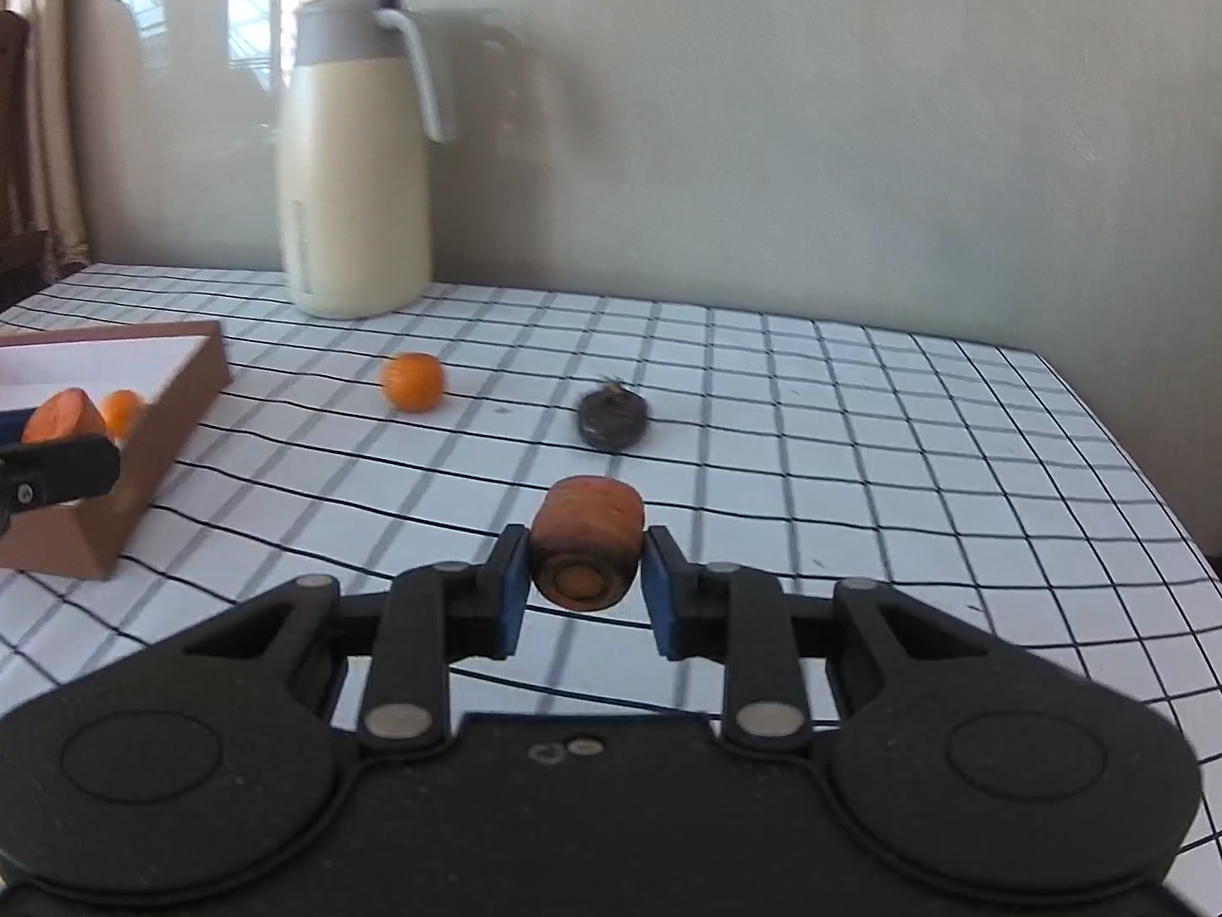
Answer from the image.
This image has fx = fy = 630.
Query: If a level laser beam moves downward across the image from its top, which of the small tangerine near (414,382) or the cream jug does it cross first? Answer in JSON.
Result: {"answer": "the cream jug"}
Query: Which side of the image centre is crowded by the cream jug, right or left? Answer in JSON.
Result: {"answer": "left"}
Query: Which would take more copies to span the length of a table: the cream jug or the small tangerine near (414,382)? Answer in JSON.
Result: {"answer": "the small tangerine"}
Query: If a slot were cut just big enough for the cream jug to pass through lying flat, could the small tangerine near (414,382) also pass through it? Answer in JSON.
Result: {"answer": "yes"}
